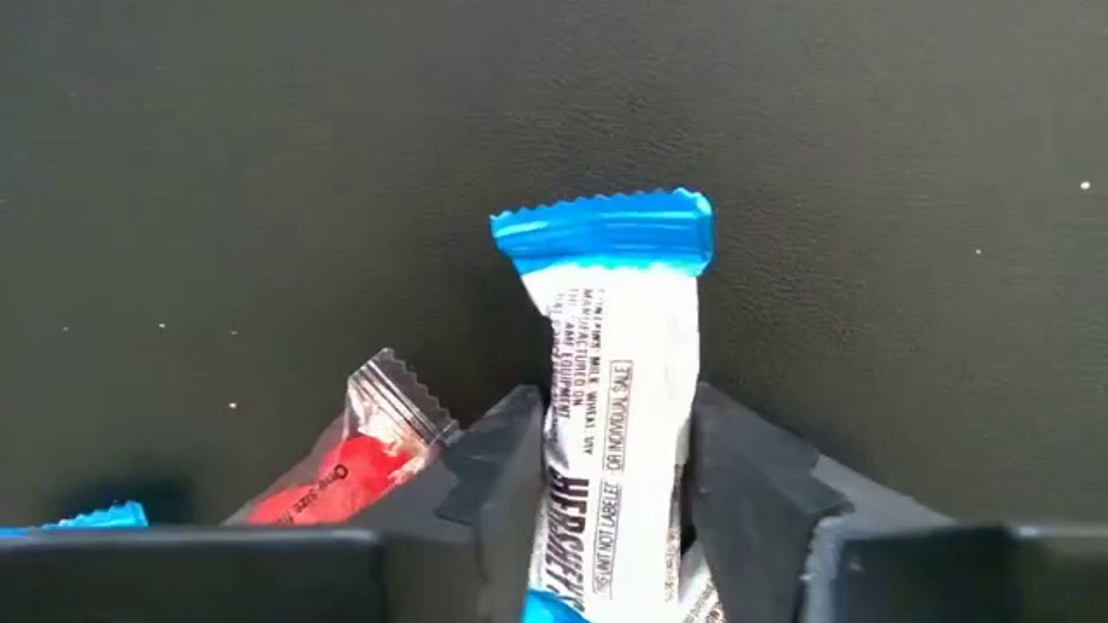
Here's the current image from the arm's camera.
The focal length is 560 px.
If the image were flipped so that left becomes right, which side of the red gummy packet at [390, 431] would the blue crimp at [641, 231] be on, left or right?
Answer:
left
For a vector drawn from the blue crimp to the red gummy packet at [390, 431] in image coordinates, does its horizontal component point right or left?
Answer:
left
